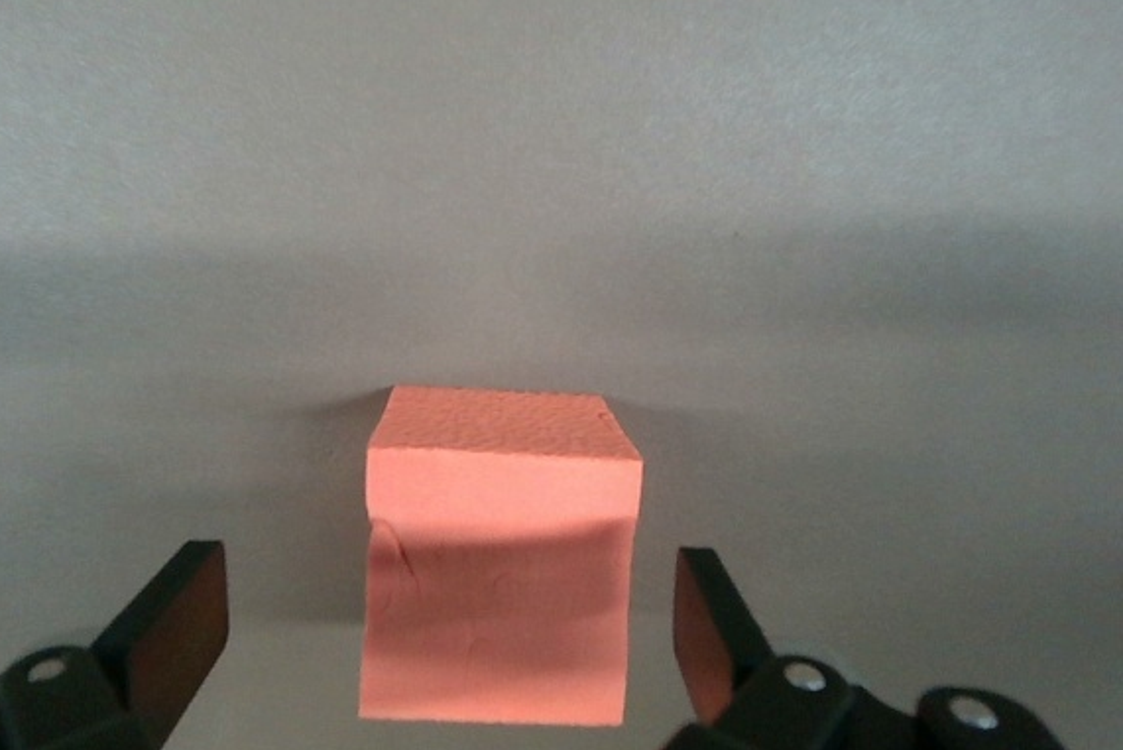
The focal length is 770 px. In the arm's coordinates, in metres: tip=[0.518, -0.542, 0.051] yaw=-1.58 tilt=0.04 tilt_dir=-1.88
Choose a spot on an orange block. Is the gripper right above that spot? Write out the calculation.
Orange block: at (504, 495)
Going straight down, the gripper lands at: (452, 590)
Error right in the image ≈ 0.011 m
Error up in the image ≈ 0.022 m
Image right, in the arm's axes = (cos(yaw), sin(yaw)) = (cos(-1.58), sin(-1.58)) = (-0.009, -1.000)
Image up, in the arm's axes = (-sin(yaw), cos(yaw)) = (1.000, -0.009)
Move = error right × image right + error up × image up = 0.011 × (-0.009, -1.000) + 0.022 × (1.000, -0.009) = (0.022, -0.011) m
New position = tip + move = (0.518, -0.542) + (0.022, -0.011) = (0.540, -0.553) m
Distance to move = √(0.022² + (-0.011)²) = 0.025 m
Lined up (within 0.02 m)? 0.025 ≥ 0.02, so no
